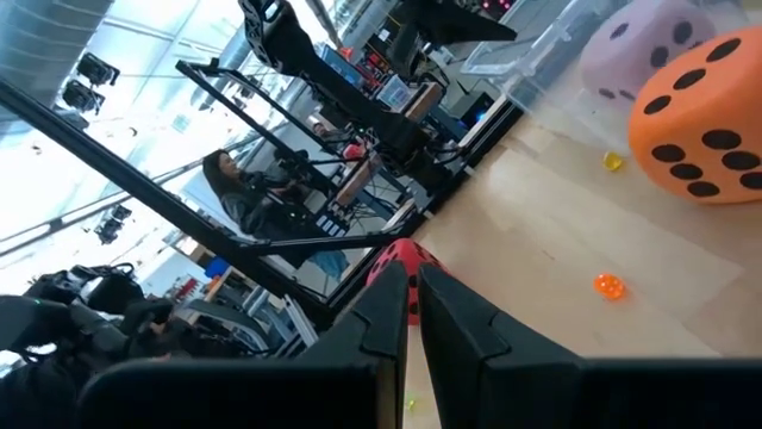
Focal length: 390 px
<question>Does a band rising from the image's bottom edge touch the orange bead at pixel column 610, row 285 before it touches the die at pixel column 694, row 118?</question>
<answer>yes</answer>
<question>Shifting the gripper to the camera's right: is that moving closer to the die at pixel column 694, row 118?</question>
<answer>yes</answer>
